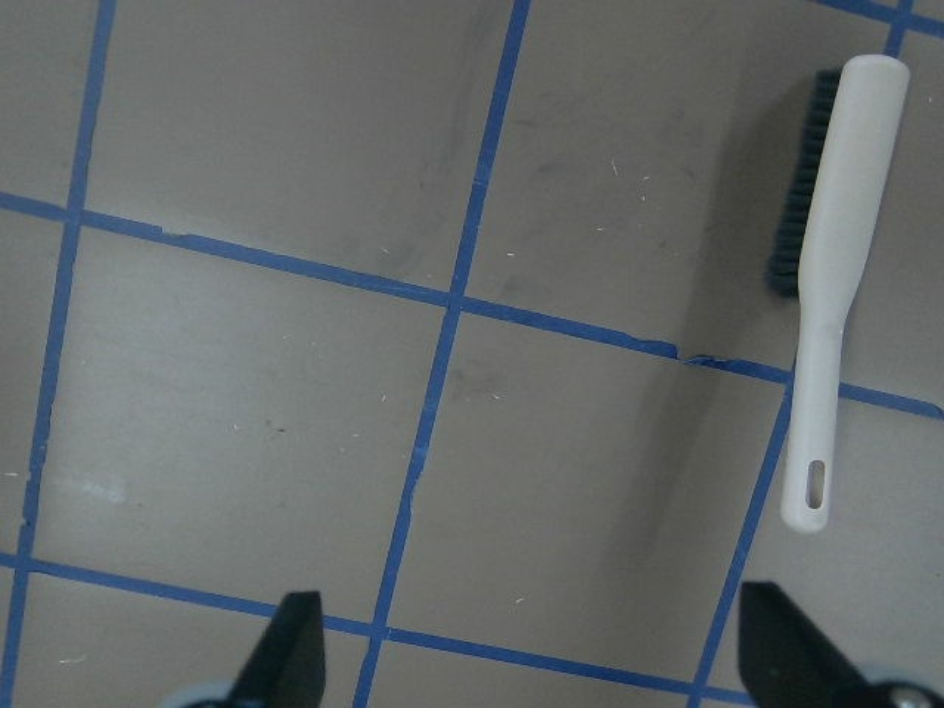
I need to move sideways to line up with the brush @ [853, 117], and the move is 199 mm to the right.
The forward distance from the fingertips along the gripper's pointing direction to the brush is 246 mm.
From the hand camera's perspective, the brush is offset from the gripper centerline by 168 mm up.
